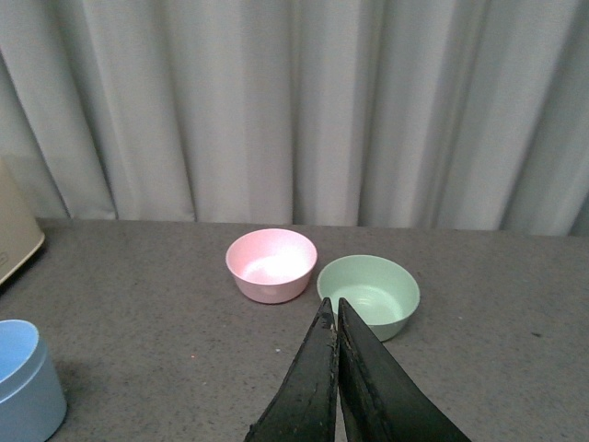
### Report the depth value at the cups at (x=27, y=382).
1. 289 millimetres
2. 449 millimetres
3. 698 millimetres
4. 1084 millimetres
1

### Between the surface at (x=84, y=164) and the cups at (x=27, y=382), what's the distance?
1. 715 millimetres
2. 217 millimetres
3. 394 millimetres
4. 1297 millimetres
3

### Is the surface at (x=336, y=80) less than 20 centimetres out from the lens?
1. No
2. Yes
1

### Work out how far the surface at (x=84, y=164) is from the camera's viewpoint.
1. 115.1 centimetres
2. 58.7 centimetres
2

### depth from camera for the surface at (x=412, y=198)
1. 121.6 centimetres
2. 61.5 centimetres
2

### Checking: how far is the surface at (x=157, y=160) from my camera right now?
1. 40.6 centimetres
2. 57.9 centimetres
2

